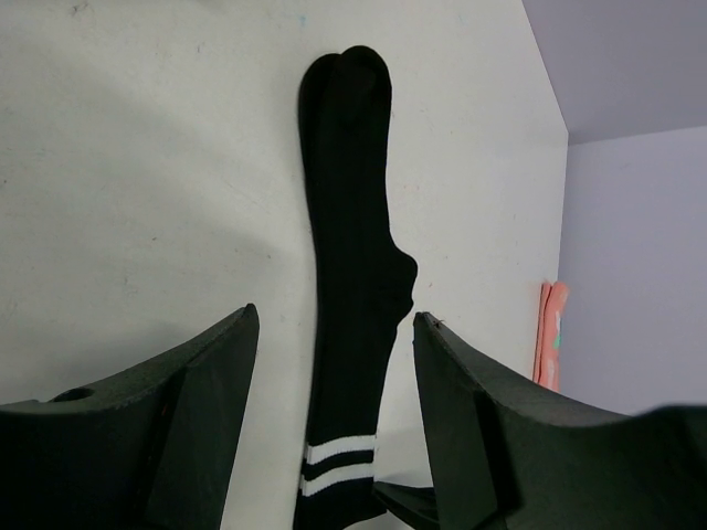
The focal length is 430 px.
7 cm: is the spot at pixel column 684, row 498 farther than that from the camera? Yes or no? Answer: no
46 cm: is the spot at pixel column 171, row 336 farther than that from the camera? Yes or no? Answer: no
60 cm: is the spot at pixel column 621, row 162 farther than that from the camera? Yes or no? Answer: yes
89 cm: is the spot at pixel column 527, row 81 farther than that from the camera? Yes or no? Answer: no
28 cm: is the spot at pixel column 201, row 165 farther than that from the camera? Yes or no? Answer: no
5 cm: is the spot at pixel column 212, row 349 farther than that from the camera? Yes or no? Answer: yes
